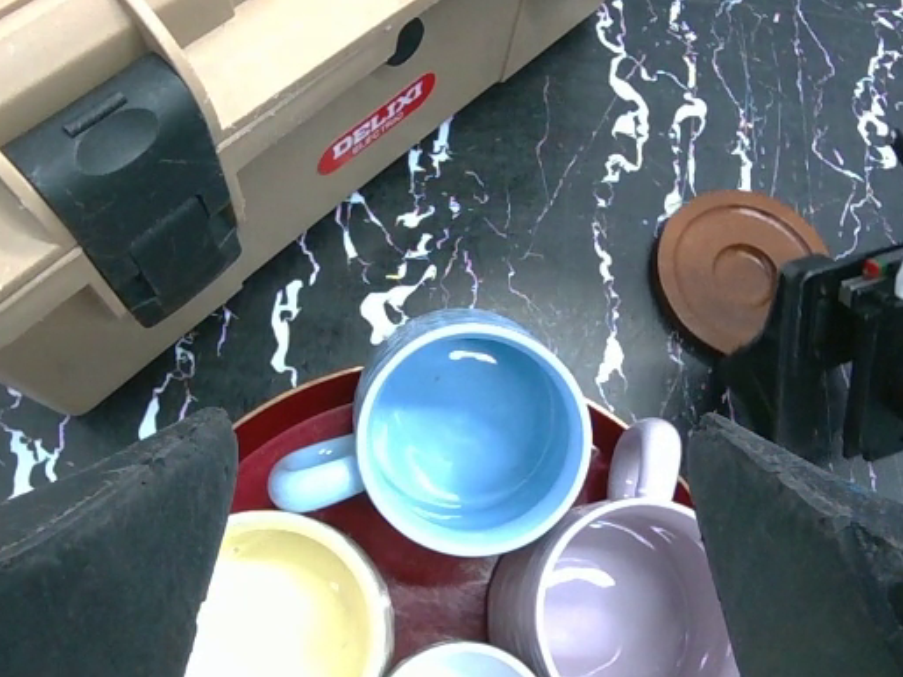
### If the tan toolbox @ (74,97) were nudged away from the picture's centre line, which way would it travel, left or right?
left

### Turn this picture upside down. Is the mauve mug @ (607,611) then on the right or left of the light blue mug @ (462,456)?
left

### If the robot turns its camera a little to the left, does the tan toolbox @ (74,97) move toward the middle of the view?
yes

